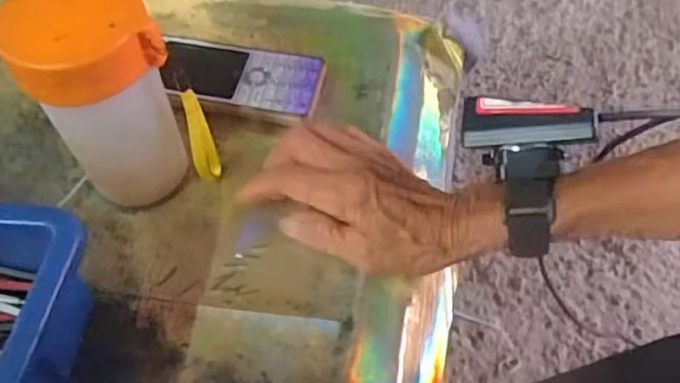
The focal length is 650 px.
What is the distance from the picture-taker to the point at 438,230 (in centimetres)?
35.9

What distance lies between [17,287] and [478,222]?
0.245 m

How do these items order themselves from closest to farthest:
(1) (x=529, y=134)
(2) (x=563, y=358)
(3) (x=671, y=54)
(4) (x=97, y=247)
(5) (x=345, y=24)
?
(1) (x=529, y=134) → (4) (x=97, y=247) → (5) (x=345, y=24) → (2) (x=563, y=358) → (3) (x=671, y=54)

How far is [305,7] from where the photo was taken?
0.495 m

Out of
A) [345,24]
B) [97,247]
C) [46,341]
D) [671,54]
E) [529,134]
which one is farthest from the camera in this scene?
[671,54]

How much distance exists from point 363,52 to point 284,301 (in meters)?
0.197

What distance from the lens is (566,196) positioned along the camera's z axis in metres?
0.341

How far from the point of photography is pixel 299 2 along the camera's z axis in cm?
49.5

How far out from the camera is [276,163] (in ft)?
1.250

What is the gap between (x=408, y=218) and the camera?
0.358 m

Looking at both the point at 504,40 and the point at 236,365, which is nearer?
the point at 236,365

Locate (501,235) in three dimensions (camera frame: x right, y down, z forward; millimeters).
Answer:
(88, 24, 354)

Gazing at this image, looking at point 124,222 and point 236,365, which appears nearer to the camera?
point 236,365

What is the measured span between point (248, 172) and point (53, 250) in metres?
0.143

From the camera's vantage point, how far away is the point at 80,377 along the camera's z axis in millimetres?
336

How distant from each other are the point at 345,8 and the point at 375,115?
103 mm

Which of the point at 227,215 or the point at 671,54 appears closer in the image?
the point at 227,215

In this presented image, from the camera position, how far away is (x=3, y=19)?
0.300 metres

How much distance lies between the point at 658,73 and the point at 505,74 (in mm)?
276

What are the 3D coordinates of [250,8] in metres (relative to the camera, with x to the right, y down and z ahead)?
(-0.068, -0.139, 0.493)

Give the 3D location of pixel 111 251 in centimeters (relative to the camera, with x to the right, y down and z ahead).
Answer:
(-13.4, 3.5, 38.5)

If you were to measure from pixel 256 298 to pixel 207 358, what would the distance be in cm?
4.1

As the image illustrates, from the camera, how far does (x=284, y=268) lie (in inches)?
14.95
